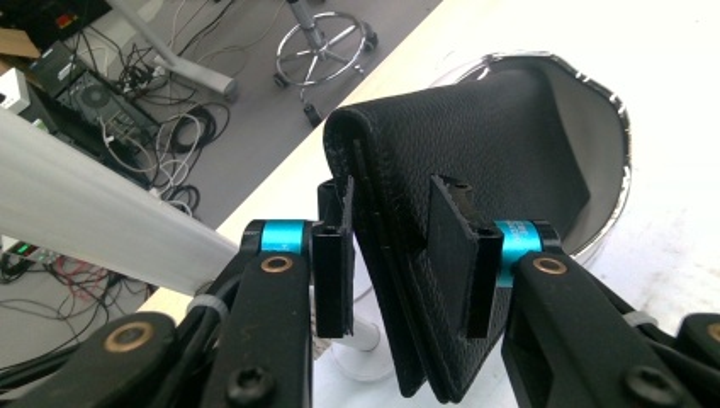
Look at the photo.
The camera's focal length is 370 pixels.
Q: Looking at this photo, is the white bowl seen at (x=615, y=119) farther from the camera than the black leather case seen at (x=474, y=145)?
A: yes
